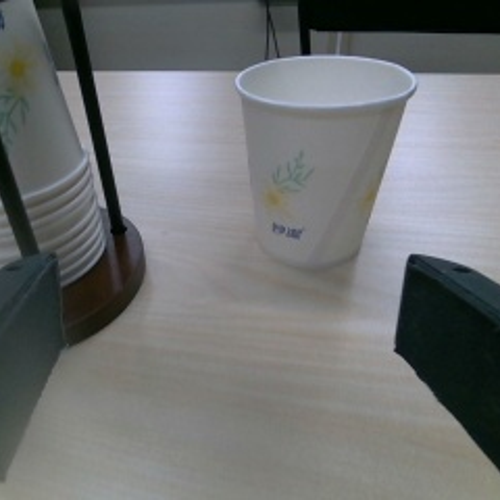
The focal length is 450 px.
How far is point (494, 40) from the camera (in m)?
1.212
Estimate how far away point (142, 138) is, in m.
0.360
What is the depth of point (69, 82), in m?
0.515
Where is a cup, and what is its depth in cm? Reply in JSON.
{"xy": [311, 194], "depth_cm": 18.6}
